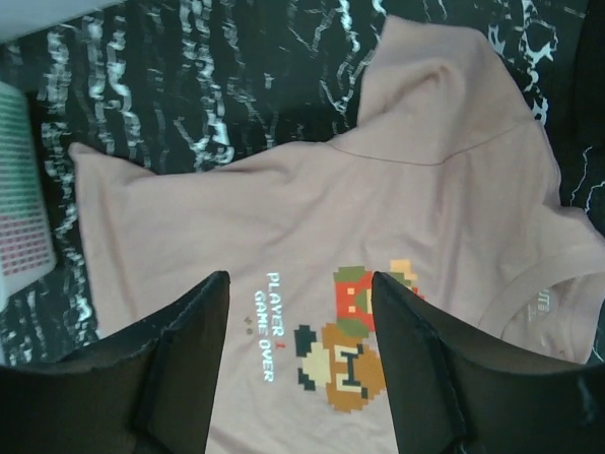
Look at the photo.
<question>Depth check: is the surface at (x=351, y=317) in front of the surface at (x=565, y=114) from the camera's point of view? Write 1 for yes and 0 for no.</question>
<answer>0</answer>
<question>what depth is the surface at (x=308, y=451) at
(in inches) Just the number.</question>
<answer>19.1</answer>
<question>From the surface at (x=425, y=170), how far is the surface at (x=308, y=451) in inches? Just the number.</question>
<answer>14.4</answer>
<question>The surface at (x=425, y=170) is how far from the camera in inches? Just the number.</question>
<answer>14.4</answer>
<question>Can you tell how far the surface at (x=427, y=108) is from the camera in inches? Just the number.</question>
<answer>13.7</answer>
<question>Please verify whether the lens is less than 10 inches from the surface at (x=533, y=210). Write 1 for yes and 0 for no.</question>
<answer>0</answer>
<question>Guess how far the surface at (x=437, y=102) is from the lens. (in inches) Just the number.</question>
<answer>13.5</answer>
